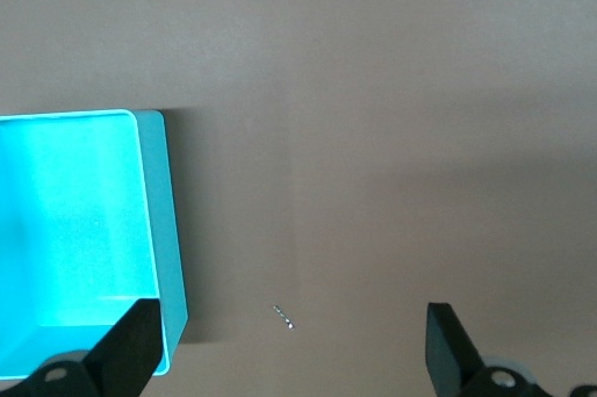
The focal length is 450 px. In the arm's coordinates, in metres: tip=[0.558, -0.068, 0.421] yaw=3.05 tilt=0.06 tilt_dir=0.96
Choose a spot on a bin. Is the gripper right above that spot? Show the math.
Bin: pixel (164, 211)
Spot straight below the gripper: (325, 158)
Gap right in the picture ~ -0.204 m
Gap up in the picture ~ -0.058 m
Picture right, in the arm's axes = (cos(yaw), sin(yaw)) = (cos(3.05), sin(3.05)) = (-0.996, 0.091)
Picture up, in the arm's axes = (-sin(yaw), cos(yaw)) = (-0.091, -0.996)
Move = gap right * picture right + gap up * picture up = -0.204 * (-0.996, 0.091) + (-0.058) * (-0.091, -0.996) = (0.208, 0.039) m
Goal = tip + move = (0.558, -0.068) + (0.208, 0.039) = (0.766, -0.029) m
Length of the move = sqrt(0.208**2 + 0.039**2) = 0.212 m
Lined up (within 0.02 m)? 0.212 >= 0.02, so no
